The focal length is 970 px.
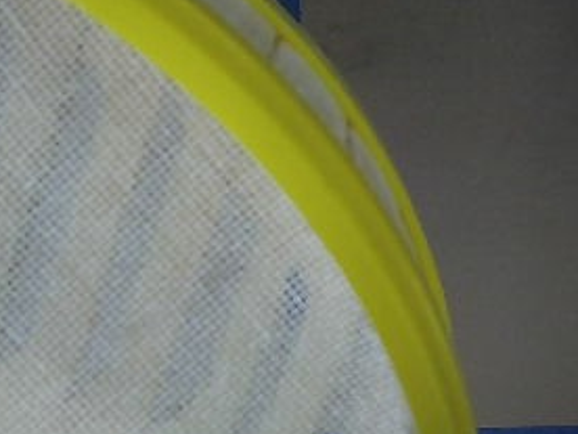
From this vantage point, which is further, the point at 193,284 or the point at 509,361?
the point at 509,361

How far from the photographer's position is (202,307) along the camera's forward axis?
0.185m

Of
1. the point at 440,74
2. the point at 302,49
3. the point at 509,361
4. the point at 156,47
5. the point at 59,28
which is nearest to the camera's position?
the point at 156,47

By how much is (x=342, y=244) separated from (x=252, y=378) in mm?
60

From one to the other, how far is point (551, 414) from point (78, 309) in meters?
0.336

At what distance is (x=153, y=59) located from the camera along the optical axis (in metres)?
0.126

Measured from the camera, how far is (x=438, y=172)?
0.438m

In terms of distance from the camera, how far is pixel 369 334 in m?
0.170

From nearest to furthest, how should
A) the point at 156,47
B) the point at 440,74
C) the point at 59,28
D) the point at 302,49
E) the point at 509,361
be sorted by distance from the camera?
the point at 156,47 < the point at 302,49 < the point at 59,28 < the point at 440,74 < the point at 509,361

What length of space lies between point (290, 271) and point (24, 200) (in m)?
0.051

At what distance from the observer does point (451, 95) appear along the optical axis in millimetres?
426

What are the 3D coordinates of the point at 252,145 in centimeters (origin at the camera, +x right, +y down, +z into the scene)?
(-0.5, -0.9, 12.9)

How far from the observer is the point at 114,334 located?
7.55 inches

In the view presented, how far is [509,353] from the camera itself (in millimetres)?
463

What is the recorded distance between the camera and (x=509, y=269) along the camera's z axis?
45.0cm

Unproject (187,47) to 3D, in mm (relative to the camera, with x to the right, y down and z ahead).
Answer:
(-13, -22, 125)

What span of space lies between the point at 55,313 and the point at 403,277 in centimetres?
8.3

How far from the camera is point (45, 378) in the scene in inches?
7.76

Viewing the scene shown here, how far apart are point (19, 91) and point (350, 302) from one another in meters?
0.069

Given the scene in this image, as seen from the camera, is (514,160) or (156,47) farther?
(514,160)

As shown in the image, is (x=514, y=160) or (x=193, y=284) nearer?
(x=193, y=284)

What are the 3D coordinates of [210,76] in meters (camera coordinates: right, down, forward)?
(-0.010, -0.018, 0.126)
